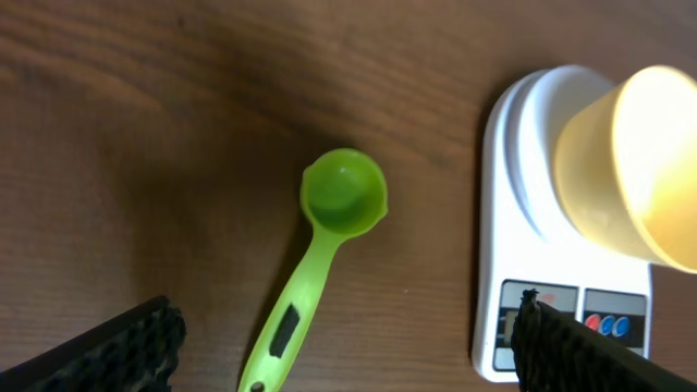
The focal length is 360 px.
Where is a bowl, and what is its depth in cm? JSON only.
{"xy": [643, 163], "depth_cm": 24.9}
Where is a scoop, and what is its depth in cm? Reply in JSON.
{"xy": [343, 196], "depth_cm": 19.9}
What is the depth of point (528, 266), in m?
0.224
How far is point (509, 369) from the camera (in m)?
0.213
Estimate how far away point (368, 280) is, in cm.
20.5
